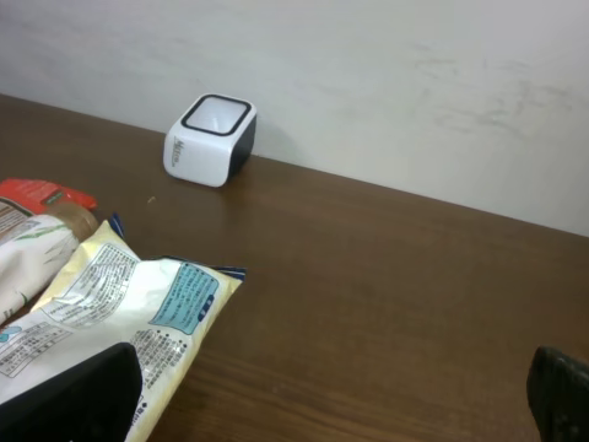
Input: How far is it, along the gripper's heading, from the fingertips to the packet at (x=119, y=298) (millimetres)? Roughly is fine. Use a full sentence.
Output: The approach depth from the fingertips to the packet at (x=119, y=298) is about 164 millimeters.
Input: How far do I need to slide sideways to line up with the packet at (x=119, y=298) (millimetres)? Roughly is fine. Use a full sentence.
Output: The lateral offset of the packet at (x=119, y=298) from the gripper fingertips is 155 millimeters left.
